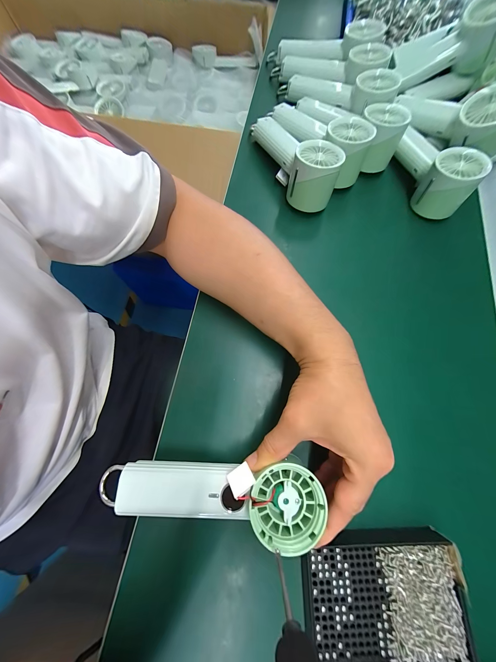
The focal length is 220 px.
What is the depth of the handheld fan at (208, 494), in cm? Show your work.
Edges: (101, 500), (327, 500)
Actual span ≈ 19.4 cm
Span in the image = 327 - 101 = 226 px
Depth = focal length · actual span / span in the image = 220 · 19.4 / 226 = 18.9 cm
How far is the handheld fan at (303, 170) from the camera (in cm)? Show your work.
Edges: (250, 130), (340, 170)
Actual span ≈ 14.0 cm
Span in the image = √((340 - 250)² + (170 - 130)²) = 98 px
Depth = focal length · actual span / span in the image = 220 · 14.0 / 98 = 31.4 cm
